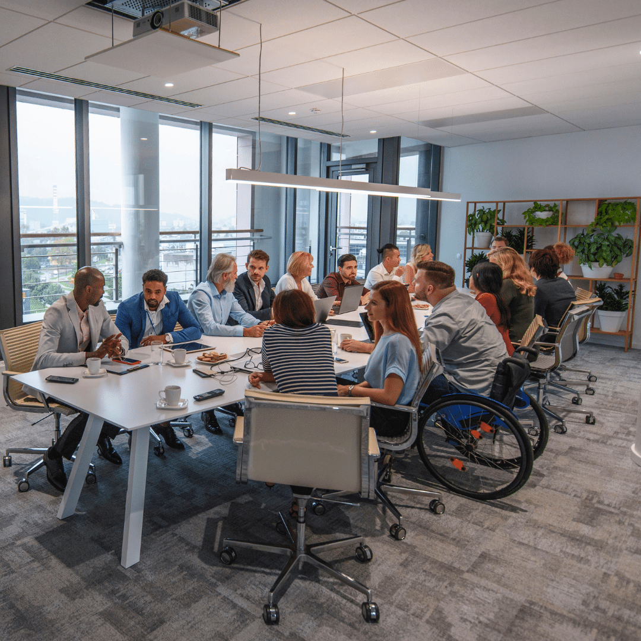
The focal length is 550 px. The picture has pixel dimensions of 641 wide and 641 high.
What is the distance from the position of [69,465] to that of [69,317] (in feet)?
3.11

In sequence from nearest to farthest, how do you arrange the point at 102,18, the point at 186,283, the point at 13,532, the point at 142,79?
the point at 13,532
the point at 102,18
the point at 142,79
the point at 186,283

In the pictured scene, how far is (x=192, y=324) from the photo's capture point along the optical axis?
13.0 ft

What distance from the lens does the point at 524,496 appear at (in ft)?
10.4

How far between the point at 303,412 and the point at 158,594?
1.02 m

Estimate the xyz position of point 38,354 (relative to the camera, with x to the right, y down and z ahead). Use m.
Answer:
(-1.64, 0.19, 3.17)

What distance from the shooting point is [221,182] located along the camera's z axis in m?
6.99

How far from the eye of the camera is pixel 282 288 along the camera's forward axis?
4980 millimetres

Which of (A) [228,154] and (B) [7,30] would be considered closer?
(B) [7,30]

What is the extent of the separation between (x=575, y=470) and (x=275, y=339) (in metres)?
2.26

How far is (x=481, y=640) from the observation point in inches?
80.4

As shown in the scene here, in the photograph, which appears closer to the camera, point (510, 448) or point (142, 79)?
point (510, 448)

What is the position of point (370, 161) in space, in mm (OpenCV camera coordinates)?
(726, -2334, 8000)

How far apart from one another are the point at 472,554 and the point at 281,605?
958 mm

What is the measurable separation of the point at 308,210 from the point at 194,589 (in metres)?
6.59

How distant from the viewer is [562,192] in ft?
24.7

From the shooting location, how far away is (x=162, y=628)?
2057 millimetres

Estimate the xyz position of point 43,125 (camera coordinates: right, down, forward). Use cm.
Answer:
(-273, -192, 538)

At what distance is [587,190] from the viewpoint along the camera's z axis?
7.33 metres

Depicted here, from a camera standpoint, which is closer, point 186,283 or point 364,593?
point 364,593

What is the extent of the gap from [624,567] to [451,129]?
5756 millimetres

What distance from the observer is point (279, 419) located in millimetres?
2033

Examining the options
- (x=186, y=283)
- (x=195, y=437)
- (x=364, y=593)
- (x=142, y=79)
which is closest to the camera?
(x=364, y=593)
